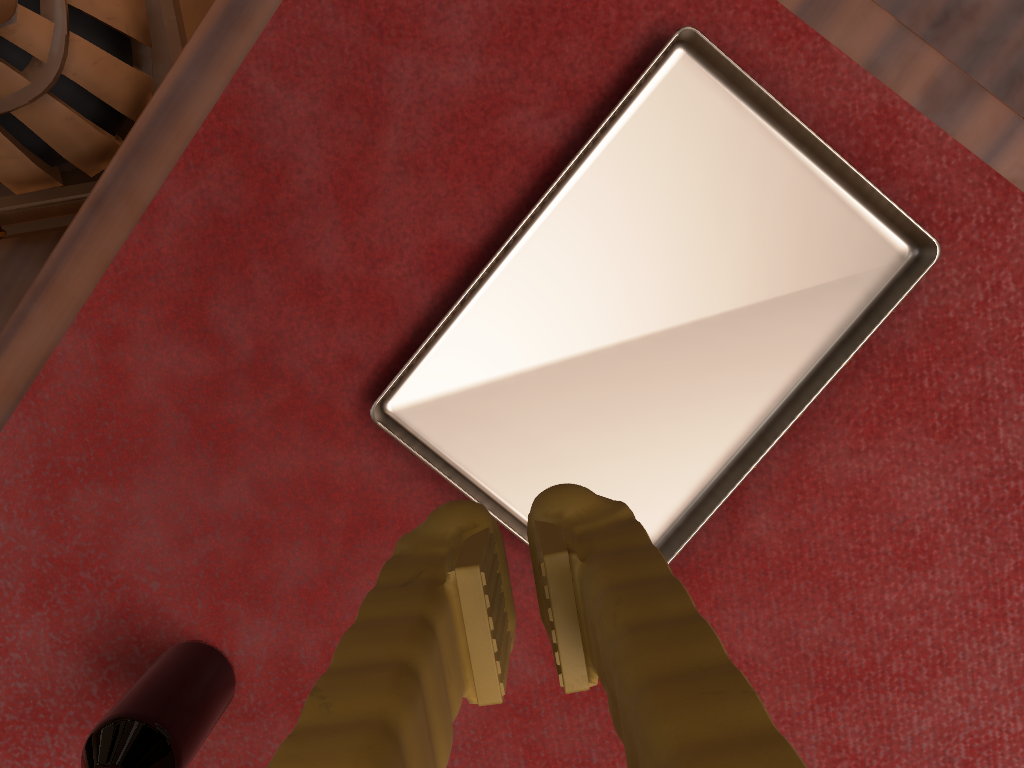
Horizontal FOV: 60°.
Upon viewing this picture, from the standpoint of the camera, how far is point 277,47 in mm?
576

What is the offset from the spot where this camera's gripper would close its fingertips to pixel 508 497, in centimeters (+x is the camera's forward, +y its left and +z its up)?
(38.3, 0.5, -2.9)

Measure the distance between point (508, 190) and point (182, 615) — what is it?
0.38 m

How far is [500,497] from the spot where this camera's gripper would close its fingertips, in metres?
0.39

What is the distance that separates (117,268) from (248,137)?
12.6 centimetres

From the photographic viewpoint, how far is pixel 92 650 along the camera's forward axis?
63.3 centimetres

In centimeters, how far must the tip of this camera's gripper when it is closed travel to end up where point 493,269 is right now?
38.3

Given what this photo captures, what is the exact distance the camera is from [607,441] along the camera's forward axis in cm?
60.6

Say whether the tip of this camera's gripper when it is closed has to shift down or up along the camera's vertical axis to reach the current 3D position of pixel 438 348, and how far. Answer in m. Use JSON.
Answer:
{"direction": "up", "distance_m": 0.073}

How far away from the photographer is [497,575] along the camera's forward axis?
219 millimetres

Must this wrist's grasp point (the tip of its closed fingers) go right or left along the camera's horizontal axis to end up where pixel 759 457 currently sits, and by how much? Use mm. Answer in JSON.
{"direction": "right", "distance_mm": 160}

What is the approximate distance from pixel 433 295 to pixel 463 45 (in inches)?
6.42

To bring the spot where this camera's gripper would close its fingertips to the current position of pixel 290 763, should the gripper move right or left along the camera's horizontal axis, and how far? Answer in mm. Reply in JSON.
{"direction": "left", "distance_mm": 34}

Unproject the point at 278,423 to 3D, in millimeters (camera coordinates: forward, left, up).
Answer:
(609, 161, -27)

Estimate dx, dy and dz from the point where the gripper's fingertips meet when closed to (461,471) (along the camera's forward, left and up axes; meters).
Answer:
(0.380, 0.037, -0.011)

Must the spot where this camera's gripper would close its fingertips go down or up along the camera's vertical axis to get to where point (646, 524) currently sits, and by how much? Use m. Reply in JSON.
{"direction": "down", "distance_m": 0.048}

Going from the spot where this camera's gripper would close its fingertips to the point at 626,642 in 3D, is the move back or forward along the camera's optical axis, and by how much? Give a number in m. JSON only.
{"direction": "back", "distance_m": 0.081}

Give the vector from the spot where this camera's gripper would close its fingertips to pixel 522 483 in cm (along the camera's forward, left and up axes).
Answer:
(38.2, -0.5, -1.9)

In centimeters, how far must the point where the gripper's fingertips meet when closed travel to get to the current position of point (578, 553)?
3.5

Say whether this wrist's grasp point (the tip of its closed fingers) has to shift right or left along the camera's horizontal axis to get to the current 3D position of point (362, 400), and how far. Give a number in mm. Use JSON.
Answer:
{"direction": "left", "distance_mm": 105}
